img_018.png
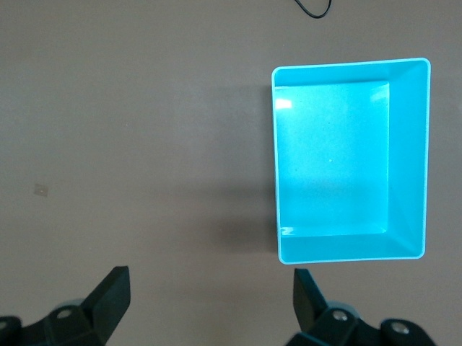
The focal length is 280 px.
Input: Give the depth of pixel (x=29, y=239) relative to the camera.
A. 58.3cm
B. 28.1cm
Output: A. 58.3cm
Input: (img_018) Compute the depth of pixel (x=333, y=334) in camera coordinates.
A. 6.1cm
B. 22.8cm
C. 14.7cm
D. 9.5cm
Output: D. 9.5cm
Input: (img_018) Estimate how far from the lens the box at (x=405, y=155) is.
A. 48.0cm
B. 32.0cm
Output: A. 48.0cm
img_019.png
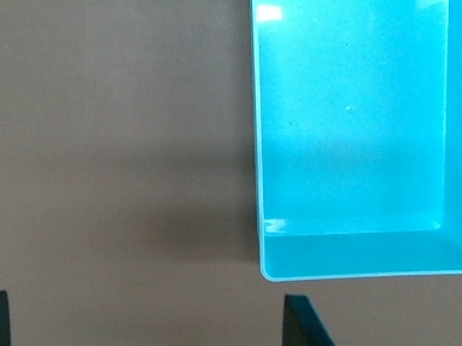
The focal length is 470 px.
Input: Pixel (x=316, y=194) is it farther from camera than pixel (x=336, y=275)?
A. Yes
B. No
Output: A. Yes
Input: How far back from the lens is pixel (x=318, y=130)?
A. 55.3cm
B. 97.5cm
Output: A. 55.3cm
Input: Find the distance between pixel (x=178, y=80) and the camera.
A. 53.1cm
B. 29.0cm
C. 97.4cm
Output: A. 53.1cm
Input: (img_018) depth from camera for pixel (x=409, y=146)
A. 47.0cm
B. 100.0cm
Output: A. 47.0cm
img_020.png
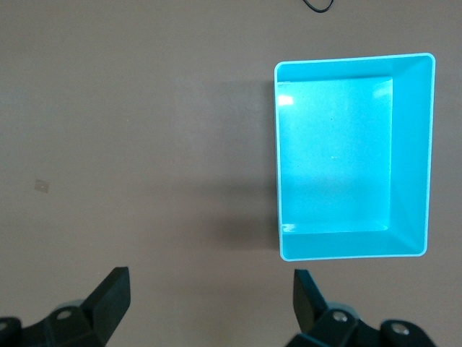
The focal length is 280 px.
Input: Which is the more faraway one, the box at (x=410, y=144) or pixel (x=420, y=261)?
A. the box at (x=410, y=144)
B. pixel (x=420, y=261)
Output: B. pixel (x=420, y=261)
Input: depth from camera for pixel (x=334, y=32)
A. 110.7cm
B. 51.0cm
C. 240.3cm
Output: B. 51.0cm
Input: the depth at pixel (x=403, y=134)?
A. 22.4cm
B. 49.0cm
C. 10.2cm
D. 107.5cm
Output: B. 49.0cm
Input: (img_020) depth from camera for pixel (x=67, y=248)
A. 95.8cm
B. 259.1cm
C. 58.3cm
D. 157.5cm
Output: C. 58.3cm
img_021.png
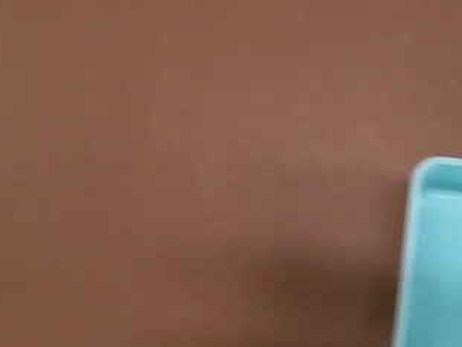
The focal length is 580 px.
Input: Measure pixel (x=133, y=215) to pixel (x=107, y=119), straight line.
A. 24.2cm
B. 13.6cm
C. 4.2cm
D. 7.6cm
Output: D. 7.6cm
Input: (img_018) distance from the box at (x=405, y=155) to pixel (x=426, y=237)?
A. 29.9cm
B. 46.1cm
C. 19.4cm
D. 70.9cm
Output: C. 19.4cm
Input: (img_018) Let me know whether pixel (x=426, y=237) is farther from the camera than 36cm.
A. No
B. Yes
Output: B. Yes
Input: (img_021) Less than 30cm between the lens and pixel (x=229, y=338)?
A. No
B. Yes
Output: A. No
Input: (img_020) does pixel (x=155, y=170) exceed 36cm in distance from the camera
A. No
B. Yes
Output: B. Yes
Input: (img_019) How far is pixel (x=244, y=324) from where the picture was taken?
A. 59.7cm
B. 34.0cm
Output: A. 59.7cm
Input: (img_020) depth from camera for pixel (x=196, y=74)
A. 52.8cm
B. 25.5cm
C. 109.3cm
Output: A. 52.8cm
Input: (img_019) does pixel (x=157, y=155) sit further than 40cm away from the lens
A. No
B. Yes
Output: B. Yes
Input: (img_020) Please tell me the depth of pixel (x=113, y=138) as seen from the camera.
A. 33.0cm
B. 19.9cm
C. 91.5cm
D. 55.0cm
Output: D. 55.0cm
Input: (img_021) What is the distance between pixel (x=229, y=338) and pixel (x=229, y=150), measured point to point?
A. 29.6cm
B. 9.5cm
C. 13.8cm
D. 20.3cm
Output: C. 13.8cm
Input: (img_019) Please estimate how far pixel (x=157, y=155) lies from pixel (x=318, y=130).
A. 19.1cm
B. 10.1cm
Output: A. 19.1cm
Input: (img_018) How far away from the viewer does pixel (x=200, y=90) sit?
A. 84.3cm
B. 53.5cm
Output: B. 53.5cm
